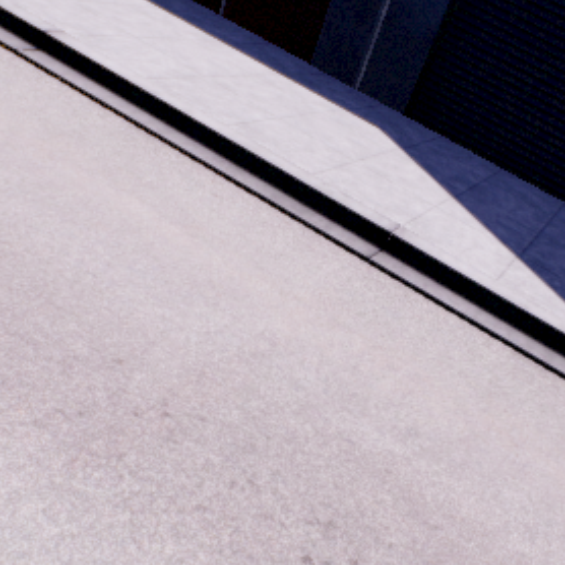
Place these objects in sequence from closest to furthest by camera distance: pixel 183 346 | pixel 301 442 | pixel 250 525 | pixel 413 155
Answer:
pixel 250 525, pixel 301 442, pixel 183 346, pixel 413 155

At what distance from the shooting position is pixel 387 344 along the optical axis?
5705 mm

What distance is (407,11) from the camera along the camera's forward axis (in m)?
11.9

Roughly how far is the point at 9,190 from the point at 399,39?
27.5 ft

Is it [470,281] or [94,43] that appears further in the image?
[94,43]

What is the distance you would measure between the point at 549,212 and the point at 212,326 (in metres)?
7.20

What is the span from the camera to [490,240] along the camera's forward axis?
26.7 ft

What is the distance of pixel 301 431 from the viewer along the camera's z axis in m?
4.37

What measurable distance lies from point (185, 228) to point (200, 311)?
1.34 metres

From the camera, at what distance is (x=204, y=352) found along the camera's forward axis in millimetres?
4812

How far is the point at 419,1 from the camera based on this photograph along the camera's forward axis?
464 inches

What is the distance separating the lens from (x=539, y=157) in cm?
1165

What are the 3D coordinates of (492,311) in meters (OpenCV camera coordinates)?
(2.30, 0.34, 6.82)

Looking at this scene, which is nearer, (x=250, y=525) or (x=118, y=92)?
(x=250, y=525)

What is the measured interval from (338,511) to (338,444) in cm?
61

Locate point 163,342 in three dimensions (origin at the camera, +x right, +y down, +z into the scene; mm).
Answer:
(-814, 461, 4774)

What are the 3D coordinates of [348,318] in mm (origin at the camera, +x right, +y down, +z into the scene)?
(629, 351, 5891)

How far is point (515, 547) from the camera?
3.98m

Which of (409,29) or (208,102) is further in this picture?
(409,29)

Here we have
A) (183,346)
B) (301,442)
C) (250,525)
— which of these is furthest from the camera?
(183,346)

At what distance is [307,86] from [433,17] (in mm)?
2551

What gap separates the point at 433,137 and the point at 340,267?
5.89m

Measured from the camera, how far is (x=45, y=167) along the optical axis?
6.49m
